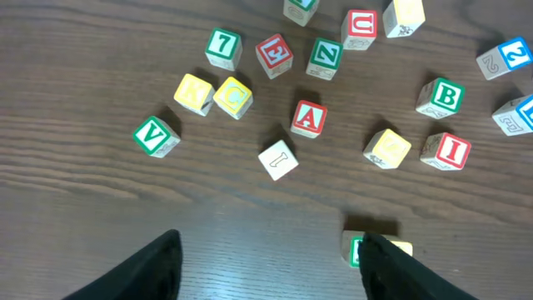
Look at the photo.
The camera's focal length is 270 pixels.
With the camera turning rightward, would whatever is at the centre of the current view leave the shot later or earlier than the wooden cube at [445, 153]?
earlier

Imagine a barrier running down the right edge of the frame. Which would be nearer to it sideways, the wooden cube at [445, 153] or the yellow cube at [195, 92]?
the wooden cube

